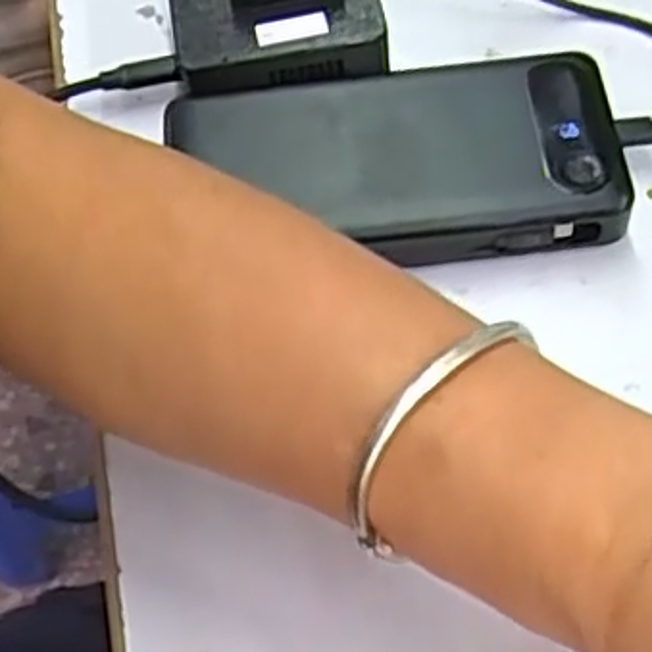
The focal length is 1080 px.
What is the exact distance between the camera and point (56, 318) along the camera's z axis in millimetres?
268

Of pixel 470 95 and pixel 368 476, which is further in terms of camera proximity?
pixel 470 95

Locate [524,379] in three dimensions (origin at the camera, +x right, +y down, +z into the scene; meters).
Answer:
(0.045, 0.012, 0.246)

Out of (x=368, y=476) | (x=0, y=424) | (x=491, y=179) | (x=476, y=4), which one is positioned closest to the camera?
(x=368, y=476)

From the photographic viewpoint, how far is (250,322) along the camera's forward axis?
254mm

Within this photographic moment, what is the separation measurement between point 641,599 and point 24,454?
107.3 centimetres

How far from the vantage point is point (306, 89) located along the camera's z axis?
389 millimetres

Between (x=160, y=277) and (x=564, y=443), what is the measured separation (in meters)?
0.102

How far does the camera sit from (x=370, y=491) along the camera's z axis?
0.807 ft

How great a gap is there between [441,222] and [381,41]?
81 millimetres

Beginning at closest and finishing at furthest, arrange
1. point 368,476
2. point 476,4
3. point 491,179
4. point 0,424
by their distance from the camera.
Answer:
1. point 368,476
2. point 491,179
3. point 476,4
4. point 0,424

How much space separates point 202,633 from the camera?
1.048 ft

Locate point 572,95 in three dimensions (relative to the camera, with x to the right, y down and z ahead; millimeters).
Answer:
(87, -81, 374)

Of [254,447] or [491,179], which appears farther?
[491,179]

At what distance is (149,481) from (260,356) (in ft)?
0.334

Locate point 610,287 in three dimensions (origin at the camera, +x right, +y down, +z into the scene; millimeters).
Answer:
(97, -13, 366)

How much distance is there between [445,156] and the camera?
36.5 cm

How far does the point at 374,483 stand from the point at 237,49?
0.203 metres

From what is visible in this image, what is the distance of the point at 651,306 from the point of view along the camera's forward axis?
1.184ft

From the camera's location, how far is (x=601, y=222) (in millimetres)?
357

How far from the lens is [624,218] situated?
35.9 cm

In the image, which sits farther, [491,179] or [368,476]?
[491,179]

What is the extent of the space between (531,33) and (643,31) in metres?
0.045
